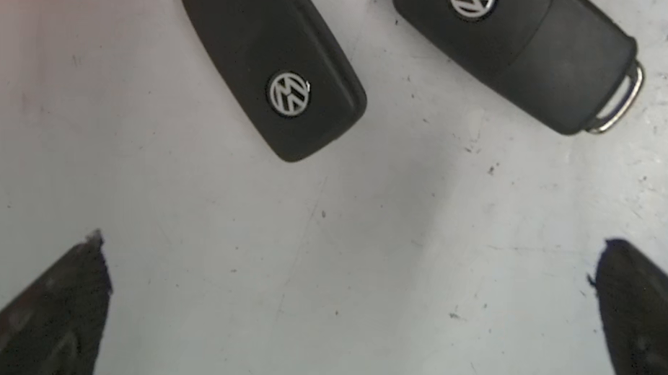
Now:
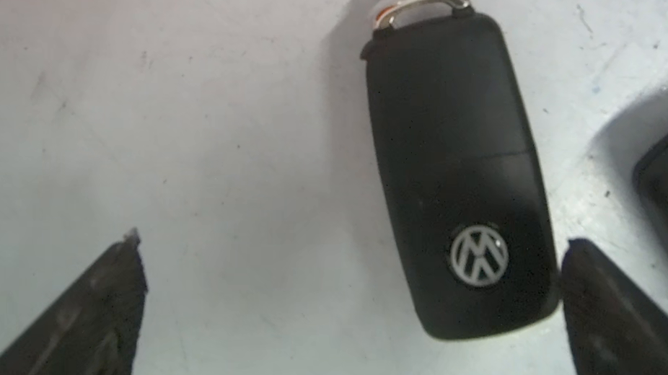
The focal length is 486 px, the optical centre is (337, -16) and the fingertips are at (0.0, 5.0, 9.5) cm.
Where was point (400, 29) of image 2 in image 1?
out of view
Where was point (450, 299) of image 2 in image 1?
[284, 130]
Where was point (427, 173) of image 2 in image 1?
[237, 51]
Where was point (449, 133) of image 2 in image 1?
[243, 21]
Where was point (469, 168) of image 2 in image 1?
[262, 38]
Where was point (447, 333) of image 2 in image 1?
[295, 156]
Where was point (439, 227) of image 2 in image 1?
[257, 85]
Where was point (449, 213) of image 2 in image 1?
[259, 73]
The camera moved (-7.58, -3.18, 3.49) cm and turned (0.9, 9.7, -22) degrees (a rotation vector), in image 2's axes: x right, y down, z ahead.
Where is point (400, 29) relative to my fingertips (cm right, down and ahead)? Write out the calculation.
Match in image 1: out of view, so can't triangulate
Depth by eye ≈ 10.5 cm
Right of the camera = (x - centre x) · depth / focal length = (400 - 337) · 10.5 / 486 = 1.4 cm
Down from the camera = (y - centre y) · depth / focal length = (29 - (-16)) · 10.5 / 486 = 1.0 cm
Offset = (right, down, depth) - fingertips = (1.4, 1.0, 10.5) - (0.0, 5.0, 9.5) = (1.4, -4.0, 1.0) cm
If I closed now, would that point be between the fingertips? no
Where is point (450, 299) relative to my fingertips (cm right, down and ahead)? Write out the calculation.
Match in image 1: (284, 130)
Lens distortion: small
Without the rotation = (284, 130) rotated by (-0.9, -9.7, 22) degrees = (144, 97)
Shift in x = 144 - 450 = -306 px
Pixels from centre = 144 - 337 = -193 px
Depth = (focal length · move right - pixels from centre · move ahead) / shift = (486 · (-7.58) - (-193) · 3.49) / (-306) = (-3683.88 - (-673.57)) / (-306) = -3010.31 / (-306) = 9.8 cm
Right of the camera ≈ 2.3 cm
Down from the camera ≈ 6.0 cm
Offset = (right, down, depth) - fingertips = (2.3, 6.0, 9.8) - (0.0, 5.0, 9.5) = (2.3, 1.0, 0.3) cm
If I closed now, would that point be between the fingertips? maybe
